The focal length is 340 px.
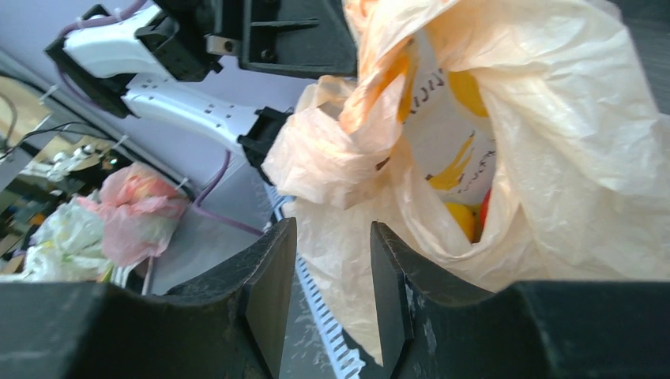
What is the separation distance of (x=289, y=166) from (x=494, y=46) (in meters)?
0.087

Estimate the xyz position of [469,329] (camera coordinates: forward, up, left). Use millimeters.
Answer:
(46, -19, -18)

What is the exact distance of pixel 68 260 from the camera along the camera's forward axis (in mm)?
854

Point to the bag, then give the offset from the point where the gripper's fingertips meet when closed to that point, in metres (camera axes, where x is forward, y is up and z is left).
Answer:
(553, 134), offset (-0.044, 0.034, -0.070)

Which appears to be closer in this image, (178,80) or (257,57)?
(257,57)

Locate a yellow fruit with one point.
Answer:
(462, 218)

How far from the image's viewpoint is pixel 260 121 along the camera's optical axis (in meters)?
0.448

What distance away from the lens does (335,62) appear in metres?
0.155

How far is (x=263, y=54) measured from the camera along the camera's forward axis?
19.0 centimetres

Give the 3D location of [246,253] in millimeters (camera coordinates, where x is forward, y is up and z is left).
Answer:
(106, -19, 28)

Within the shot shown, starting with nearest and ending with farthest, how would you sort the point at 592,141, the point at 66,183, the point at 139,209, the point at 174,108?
1. the point at 592,141
2. the point at 174,108
3. the point at 139,209
4. the point at 66,183

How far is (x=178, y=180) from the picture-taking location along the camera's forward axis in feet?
2.478

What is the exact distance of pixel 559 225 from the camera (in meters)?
0.115

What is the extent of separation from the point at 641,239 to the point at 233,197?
663mm

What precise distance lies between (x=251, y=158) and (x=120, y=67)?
186mm

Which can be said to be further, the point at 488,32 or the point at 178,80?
the point at 178,80

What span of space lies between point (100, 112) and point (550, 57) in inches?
29.08

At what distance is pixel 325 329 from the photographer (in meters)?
0.388

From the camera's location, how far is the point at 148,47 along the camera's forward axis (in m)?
0.323
